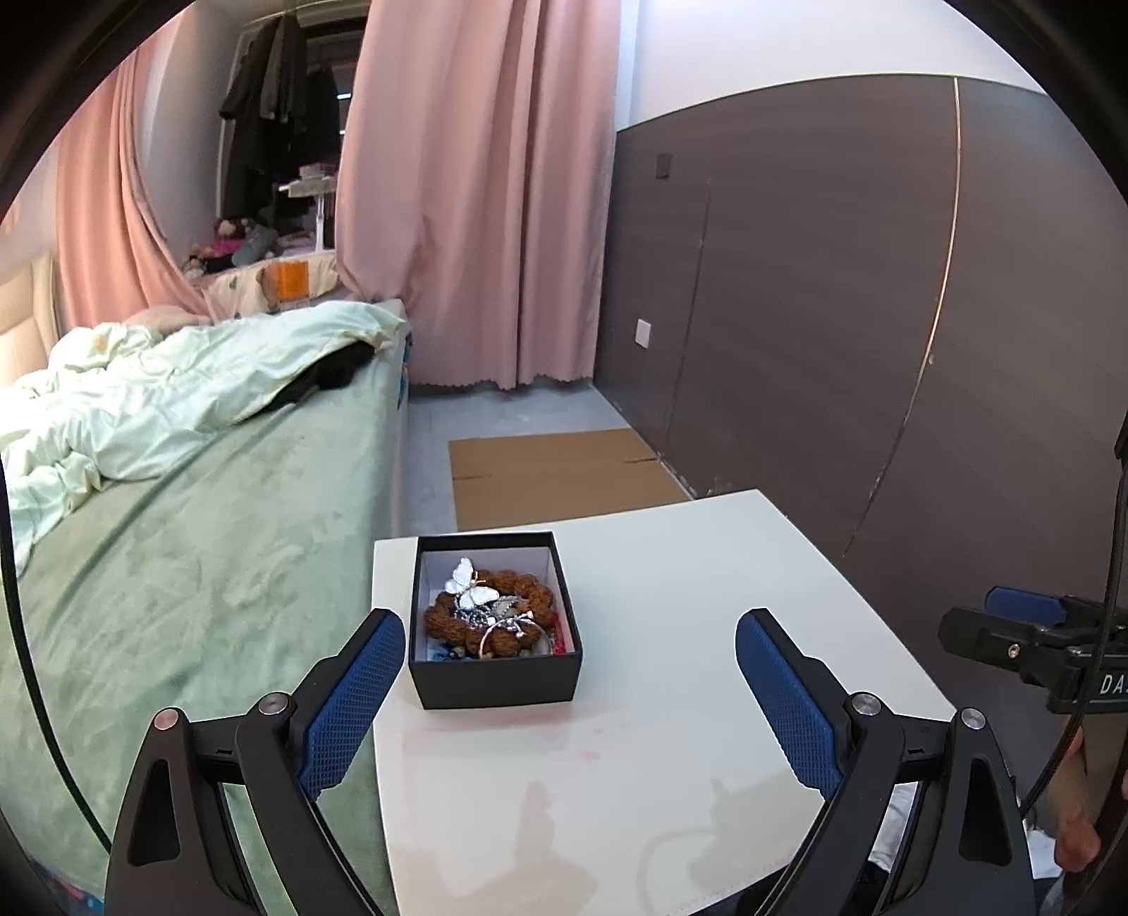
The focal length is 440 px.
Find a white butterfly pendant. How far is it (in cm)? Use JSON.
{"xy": [471, 596], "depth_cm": 32.1}
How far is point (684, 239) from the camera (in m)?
1.124
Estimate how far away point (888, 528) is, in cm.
63.4
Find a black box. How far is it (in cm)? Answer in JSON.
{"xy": [526, 678], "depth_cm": 25.2}
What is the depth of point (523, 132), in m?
1.165
